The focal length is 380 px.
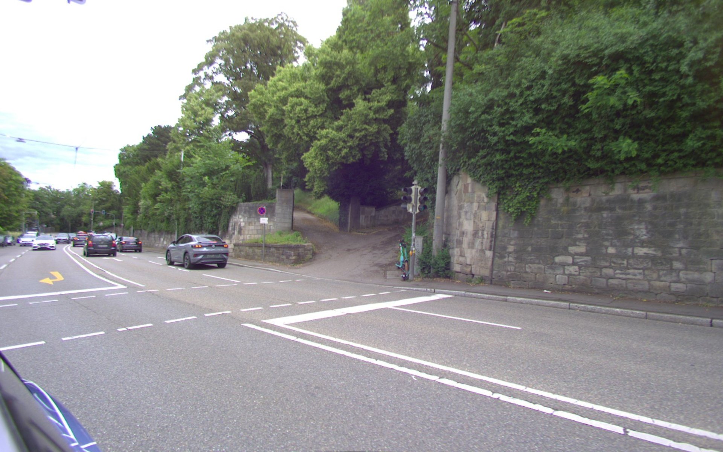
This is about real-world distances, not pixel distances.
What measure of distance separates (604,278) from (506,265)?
8.11ft

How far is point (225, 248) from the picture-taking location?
55.0 feet

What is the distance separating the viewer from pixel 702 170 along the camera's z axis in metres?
8.40

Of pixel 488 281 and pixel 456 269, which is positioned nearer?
pixel 488 281

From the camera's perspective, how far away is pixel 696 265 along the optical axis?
27.3ft

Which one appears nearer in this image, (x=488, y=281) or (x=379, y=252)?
(x=488, y=281)

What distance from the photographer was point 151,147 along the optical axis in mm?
78943

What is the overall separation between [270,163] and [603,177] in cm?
4207

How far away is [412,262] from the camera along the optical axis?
42.5 feet

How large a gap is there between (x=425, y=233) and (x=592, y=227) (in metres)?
7.75

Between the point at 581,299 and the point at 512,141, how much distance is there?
4.53m

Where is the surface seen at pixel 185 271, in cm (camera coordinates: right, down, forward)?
(-746, 197, 1649)

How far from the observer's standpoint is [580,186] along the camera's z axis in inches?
394

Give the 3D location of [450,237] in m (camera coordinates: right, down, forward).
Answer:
(3.33, 0.42, 13.20)

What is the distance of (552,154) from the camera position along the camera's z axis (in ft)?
33.7

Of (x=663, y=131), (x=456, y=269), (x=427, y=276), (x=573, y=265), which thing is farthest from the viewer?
(x=427, y=276)

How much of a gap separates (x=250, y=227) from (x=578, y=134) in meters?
18.6

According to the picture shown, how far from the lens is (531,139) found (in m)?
9.40

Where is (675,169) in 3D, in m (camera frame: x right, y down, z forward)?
(7.38, -1.24, 8.67)

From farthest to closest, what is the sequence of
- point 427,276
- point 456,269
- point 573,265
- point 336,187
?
point 336,187 → point 427,276 → point 456,269 → point 573,265

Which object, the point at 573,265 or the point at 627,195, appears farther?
the point at 573,265

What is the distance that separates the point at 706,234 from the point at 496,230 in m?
4.66

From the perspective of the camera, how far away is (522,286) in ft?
35.3
